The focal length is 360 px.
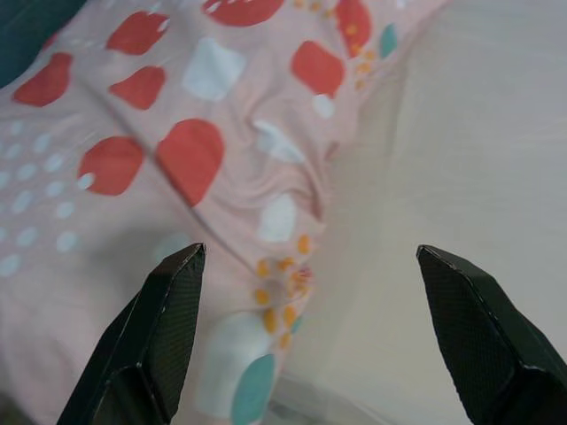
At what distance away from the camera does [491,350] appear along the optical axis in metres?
0.07

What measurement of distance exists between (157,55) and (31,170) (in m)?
0.13

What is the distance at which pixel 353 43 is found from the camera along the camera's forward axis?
326 millimetres

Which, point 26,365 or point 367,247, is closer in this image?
point 26,365

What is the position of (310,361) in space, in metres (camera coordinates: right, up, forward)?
(0.022, -0.125, 0.293)

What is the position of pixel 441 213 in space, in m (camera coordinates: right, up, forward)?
(0.154, -0.005, 0.350)

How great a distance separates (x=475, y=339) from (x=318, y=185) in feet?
0.68

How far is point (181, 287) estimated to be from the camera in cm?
9.0

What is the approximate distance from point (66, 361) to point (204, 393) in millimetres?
87

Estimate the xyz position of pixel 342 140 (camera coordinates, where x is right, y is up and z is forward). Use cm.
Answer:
(4.8, 5.5, 29.2)

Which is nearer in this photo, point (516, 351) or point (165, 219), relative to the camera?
point (516, 351)

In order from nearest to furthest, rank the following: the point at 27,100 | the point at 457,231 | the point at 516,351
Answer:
the point at 516,351, the point at 27,100, the point at 457,231

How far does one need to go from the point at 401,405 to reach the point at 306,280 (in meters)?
0.12

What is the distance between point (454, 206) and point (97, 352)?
13.78 inches

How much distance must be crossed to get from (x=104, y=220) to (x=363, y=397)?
0.24 metres

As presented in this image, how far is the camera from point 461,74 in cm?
42.8

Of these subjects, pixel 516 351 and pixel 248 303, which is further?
pixel 248 303

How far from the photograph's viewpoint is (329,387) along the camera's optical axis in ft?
0.95

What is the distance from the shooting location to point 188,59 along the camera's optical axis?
0.937ft

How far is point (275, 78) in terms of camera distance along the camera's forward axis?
0.930 feet

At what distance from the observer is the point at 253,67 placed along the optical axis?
28.4 cm

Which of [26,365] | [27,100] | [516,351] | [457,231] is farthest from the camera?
[457,231]

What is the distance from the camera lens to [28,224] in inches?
9.42
